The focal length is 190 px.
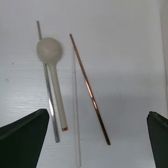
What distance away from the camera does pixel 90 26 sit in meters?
0.37

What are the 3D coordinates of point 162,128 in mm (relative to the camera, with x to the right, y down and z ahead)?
(47, 27, 106)

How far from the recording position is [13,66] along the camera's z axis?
36.0 cm

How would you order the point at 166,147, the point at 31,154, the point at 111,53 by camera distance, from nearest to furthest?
1. the point at 166,147
2. the point at 31,154
3. the point at 111,53

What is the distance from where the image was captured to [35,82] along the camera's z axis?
1.178ft

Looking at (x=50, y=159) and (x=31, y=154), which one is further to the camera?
(x=50, y=159)

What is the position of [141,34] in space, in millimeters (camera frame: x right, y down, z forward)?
(117, -100, 371)

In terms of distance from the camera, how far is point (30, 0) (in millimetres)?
370

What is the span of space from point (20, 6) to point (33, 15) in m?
0.03

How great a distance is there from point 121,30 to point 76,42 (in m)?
0.09

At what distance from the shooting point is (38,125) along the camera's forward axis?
133 millimetres

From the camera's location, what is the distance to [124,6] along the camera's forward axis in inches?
14.74

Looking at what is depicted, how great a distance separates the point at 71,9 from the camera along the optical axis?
14.61 inches

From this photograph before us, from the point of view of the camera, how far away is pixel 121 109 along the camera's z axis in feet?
1.18

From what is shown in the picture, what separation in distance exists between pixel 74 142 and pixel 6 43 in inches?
8.88

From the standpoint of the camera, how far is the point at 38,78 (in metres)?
0.36

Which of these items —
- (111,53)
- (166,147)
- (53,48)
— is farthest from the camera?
(111,53)

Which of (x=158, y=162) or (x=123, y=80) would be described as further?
(x=123, y=80)

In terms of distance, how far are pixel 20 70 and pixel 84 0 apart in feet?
0.61

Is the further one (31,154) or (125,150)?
(125,150)

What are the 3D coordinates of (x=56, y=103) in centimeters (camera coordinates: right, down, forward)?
(-5.2, 3.8, 35.7)

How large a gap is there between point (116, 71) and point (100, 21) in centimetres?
10.3

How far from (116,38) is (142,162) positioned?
25.5cm
